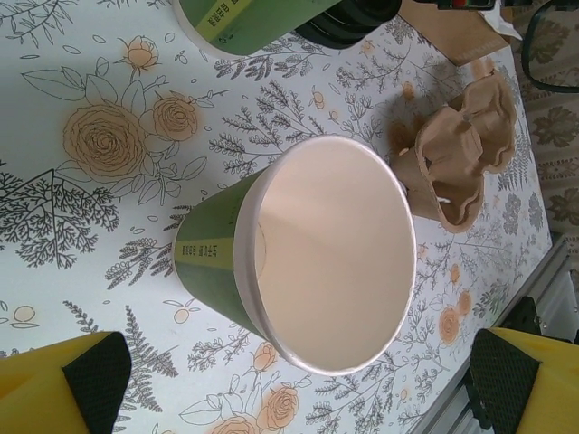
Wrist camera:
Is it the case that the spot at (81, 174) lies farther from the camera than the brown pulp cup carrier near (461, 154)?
No.
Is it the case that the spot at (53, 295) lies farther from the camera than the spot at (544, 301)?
No.
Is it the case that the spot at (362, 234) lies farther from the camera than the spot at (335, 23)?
No.
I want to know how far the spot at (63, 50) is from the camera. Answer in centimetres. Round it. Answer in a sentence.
Seen from the camera, the spot at (63, 50) lies at a depth of 18 cm.
